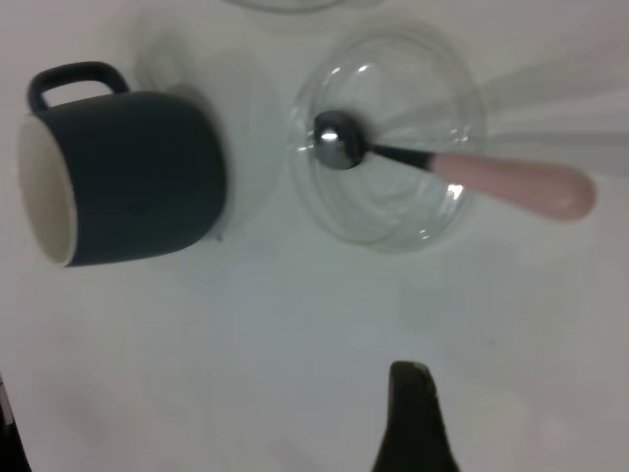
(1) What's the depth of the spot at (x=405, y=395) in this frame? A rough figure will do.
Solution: 11 cm.
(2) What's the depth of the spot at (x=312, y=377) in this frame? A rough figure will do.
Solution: 32 cm.
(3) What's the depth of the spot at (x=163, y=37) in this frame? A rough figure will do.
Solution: 36 cm.
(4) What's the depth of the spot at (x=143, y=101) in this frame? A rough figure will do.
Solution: 33 cm.
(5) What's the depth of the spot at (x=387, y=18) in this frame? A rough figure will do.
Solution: 24 cm.
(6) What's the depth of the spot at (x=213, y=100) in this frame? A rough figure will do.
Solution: 34 cm.
